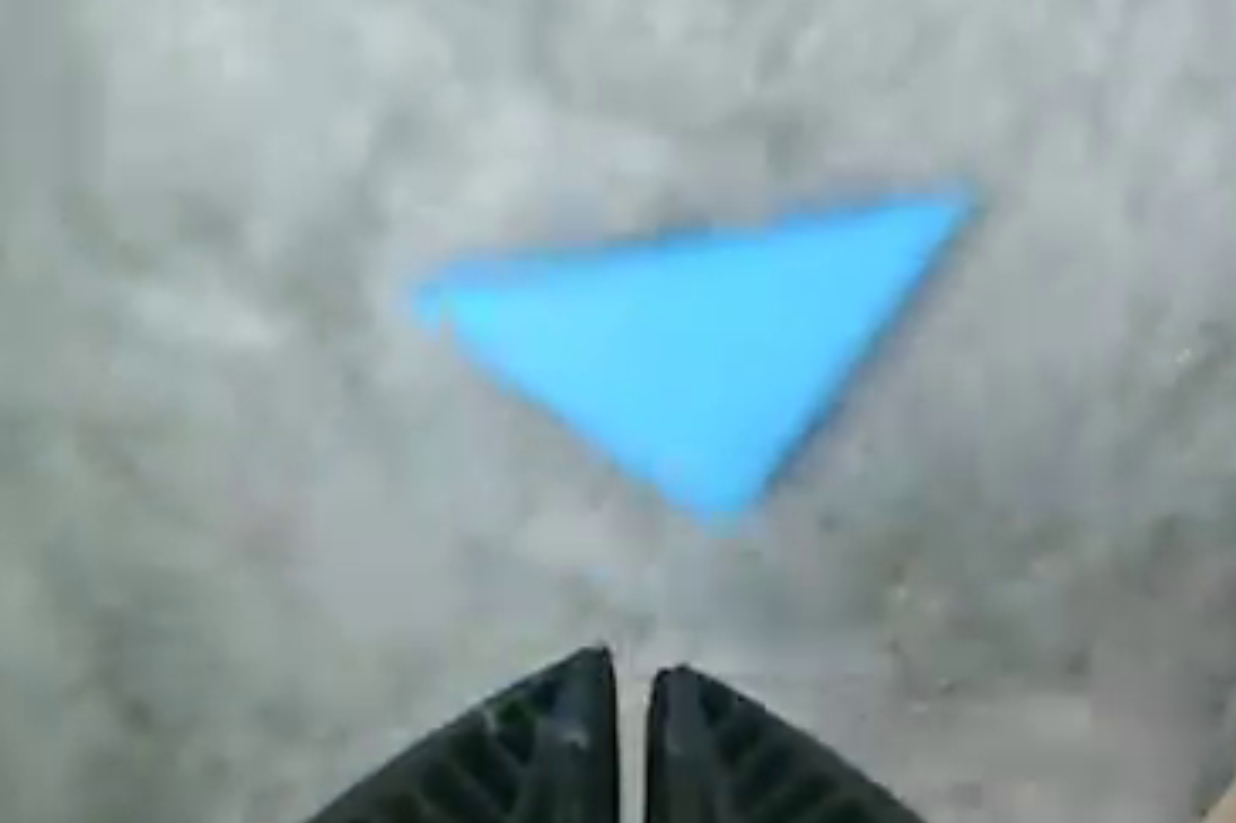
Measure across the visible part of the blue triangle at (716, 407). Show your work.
Physical size ≈ 2.6 cm
Opposite edges: (690, 231), (731, 509)
Size in the image = √((731 - 690)² + (509 - 231)²) = 281 px
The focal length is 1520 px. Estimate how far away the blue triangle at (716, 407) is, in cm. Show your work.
Distance = focal length × physical size / size in the image = 1520 × 2.6 / 281 = 14.1 cm
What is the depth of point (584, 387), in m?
0.140
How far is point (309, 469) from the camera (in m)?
0.145
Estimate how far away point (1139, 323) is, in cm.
14.1
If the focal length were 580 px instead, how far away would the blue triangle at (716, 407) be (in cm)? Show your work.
Distance = focal length × physical size / size in the image = 580 × 2.6 / 281 = 5.4 cm
